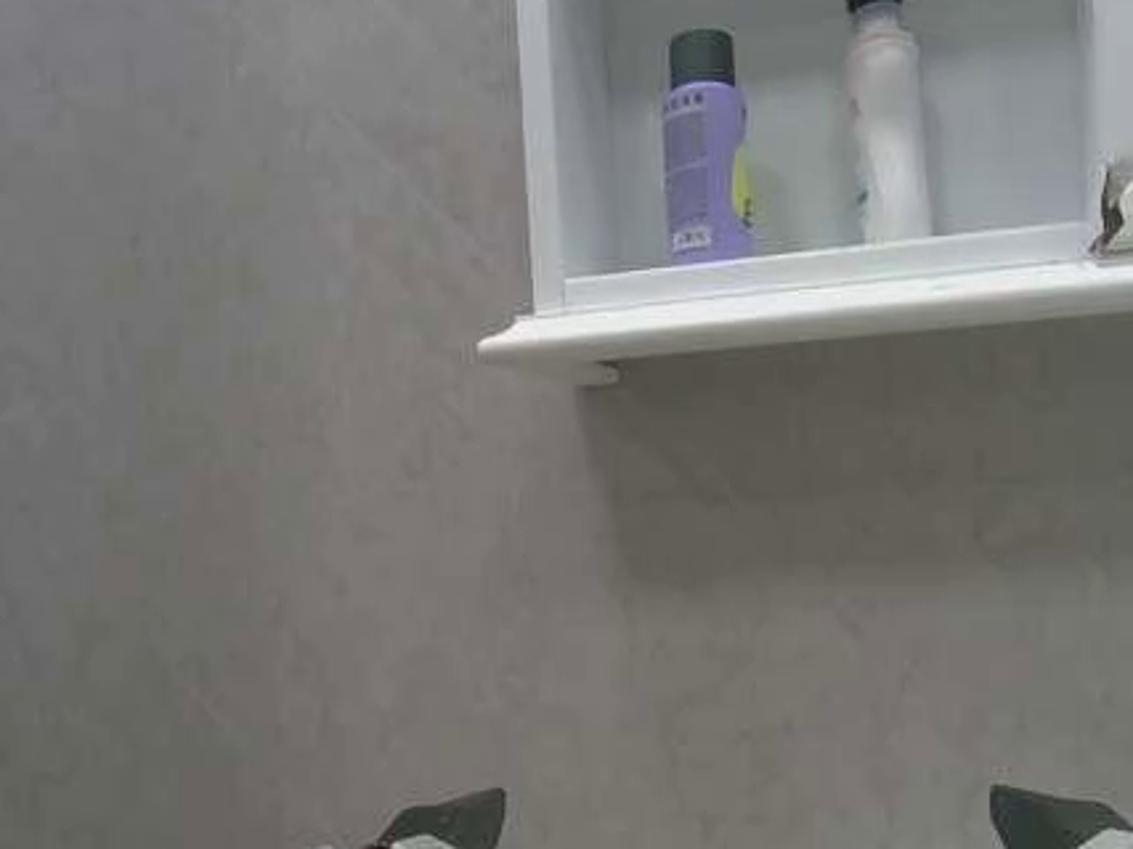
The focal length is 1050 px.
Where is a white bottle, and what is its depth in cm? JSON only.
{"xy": [884, 83], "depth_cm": 52.6}
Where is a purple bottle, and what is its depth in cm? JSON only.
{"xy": [707, 181], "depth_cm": 51.0}
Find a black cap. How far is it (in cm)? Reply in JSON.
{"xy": [701, 57], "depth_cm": 51.1}
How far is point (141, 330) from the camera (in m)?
0.693
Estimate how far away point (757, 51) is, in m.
0.581
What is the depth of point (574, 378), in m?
0.599
